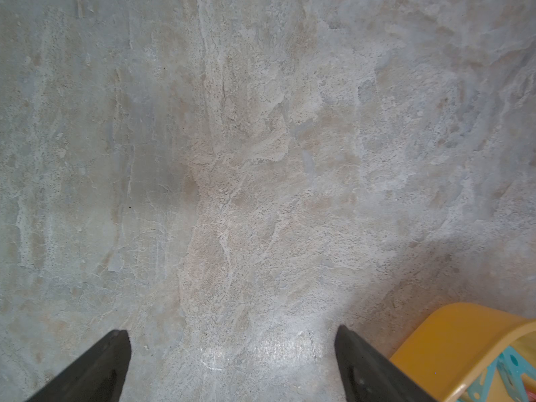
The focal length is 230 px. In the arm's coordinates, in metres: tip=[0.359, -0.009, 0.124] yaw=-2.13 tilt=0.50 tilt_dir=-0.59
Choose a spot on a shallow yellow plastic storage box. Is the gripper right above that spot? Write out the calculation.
Shallow yellow plastic storage box: pixel (466, 332)
Where the gripper would land: (233, 272)
Offset right in the picture: about 0.166 m
Offset up in the picture: about -0.032 m
Picture right, in the arm's axes = (cos(yaw), sin(yaw)) = (cos(-2.13), sin(-2.13)) = (-0.531, -0.848)
Picture up, in the arm's axes = (-sin(yaw), cos(yaw)) = (0.848, -0.531)
Move = offset right * picture right + offset up * picture up = 0.166 * (-0.531, -0.848) + (-0.032) * (0.848, -0.531) = (-0.115, -0.124) m
Goal = tip + move = (0.359, -0.009) + (-0.115, -0.124) = (0.244, -0.133) m
Distance to move = sqrt((-0.115)^2 + (-0.124)^2) = 0.169 m
Lined up (within 0.02 m)? 0.169 >= 0.02, so no
